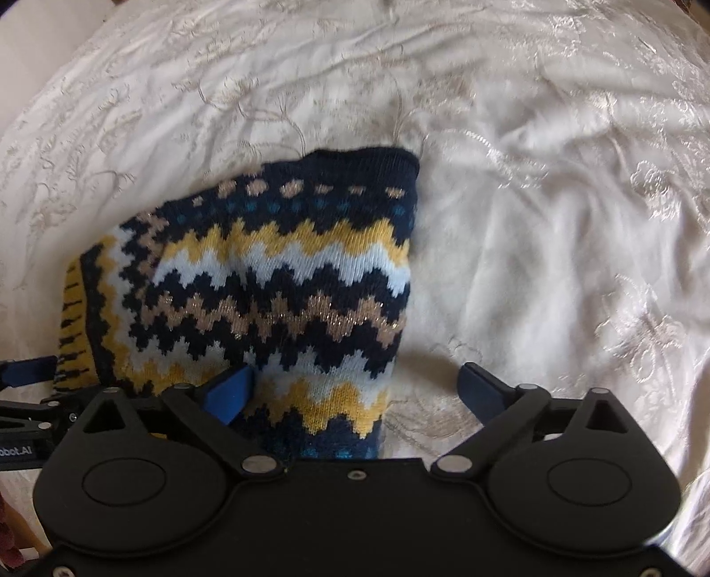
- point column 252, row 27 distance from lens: 28.0 centimeters.
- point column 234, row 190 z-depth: 16.9 centimeters.
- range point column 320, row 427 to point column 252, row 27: 41.2 centimeters.
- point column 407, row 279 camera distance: 14.7 centimeters.
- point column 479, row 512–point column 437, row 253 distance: 12.9 centimeters.
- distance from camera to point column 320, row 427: 12.9 centimeters.
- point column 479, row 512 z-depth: 4.3 centimeters.
